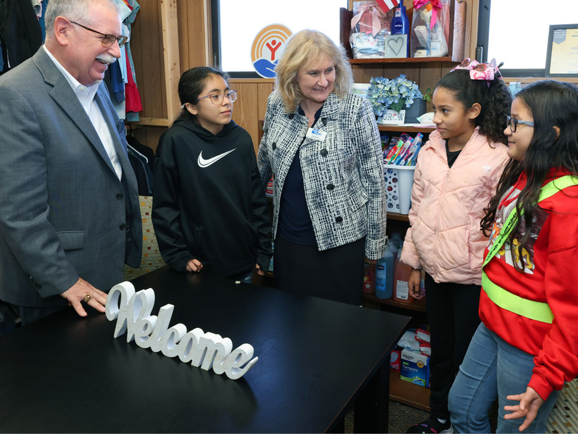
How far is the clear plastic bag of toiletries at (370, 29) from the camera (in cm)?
241.2
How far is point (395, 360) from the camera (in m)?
2.58
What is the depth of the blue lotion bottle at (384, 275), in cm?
246.1
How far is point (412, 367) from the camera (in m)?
2.49
